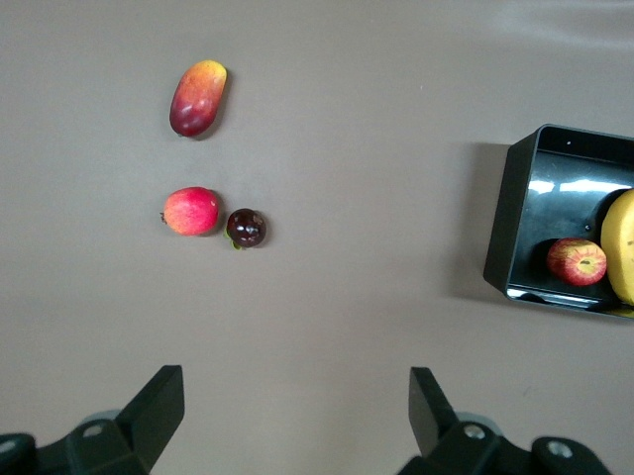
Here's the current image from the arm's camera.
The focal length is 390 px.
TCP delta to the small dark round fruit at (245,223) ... 10 cm to the left; 5 cm up; 42 cm forward.
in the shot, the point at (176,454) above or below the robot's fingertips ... Below.
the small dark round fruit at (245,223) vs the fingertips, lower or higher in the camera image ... Higher.
